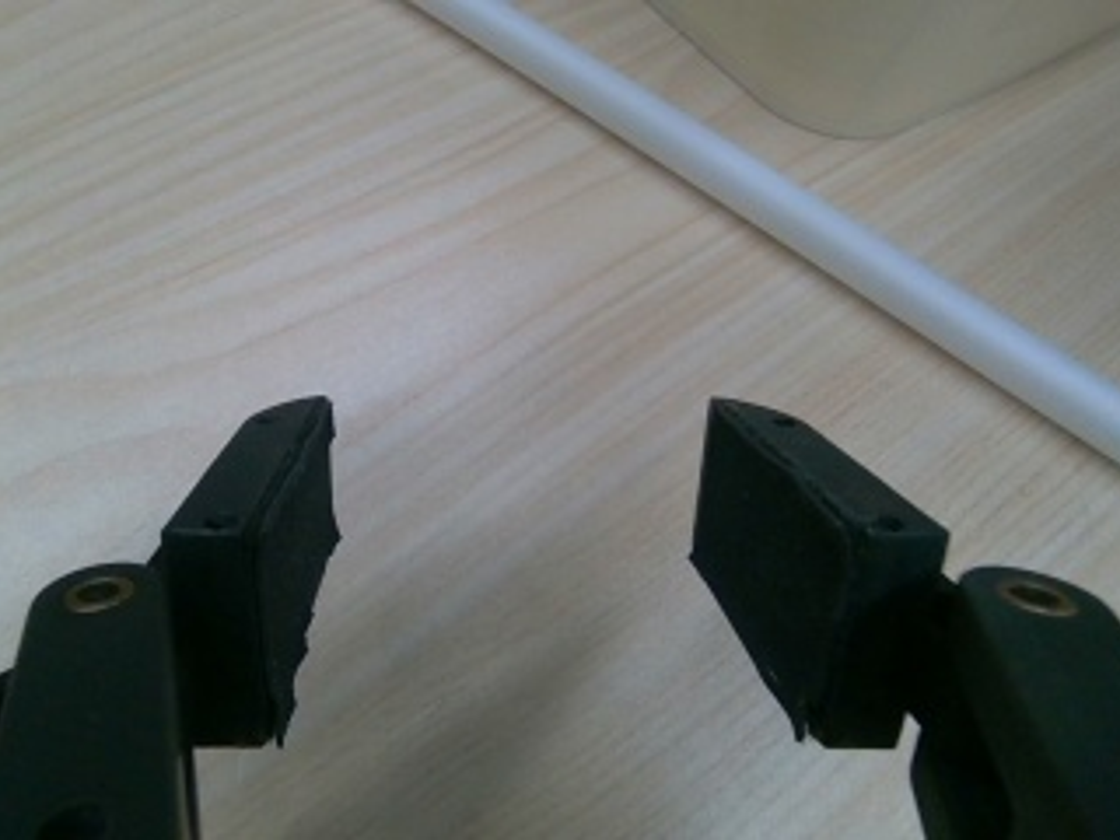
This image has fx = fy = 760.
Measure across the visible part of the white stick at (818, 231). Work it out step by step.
Real span ≈ 1.2 cm
Edges: (804, 254), (834, 206)
Apparent span = sqrt((834 - 804)^2 + (254 - 206)^2) = 57 px
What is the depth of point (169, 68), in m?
0.174
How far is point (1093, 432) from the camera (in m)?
0.146
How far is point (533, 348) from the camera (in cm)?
14.8
